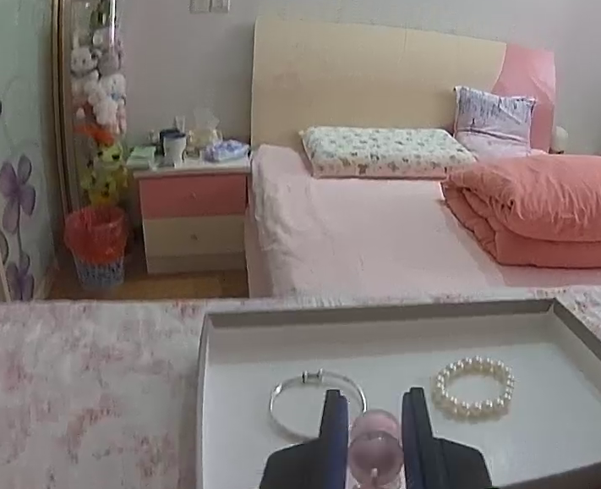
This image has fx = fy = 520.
From this vantage point, how far off is pixel 153,112?
~7.3 ft.
Could you work out the distance between pixel 357,195 and pixel 331,50?
~2.7 ft.
Please tell me the depth of pixel 467,118 as seen from the camera.
~7.4 ft.
Tell me the distance from the camera to pixel 331,50.
~7.1 ft.
What's the depth to pixel 44,93?
~6.4 ft.
What is the distance between pixel 102,11 and pixel 464,486, measured point to point?
~7.3 ft.
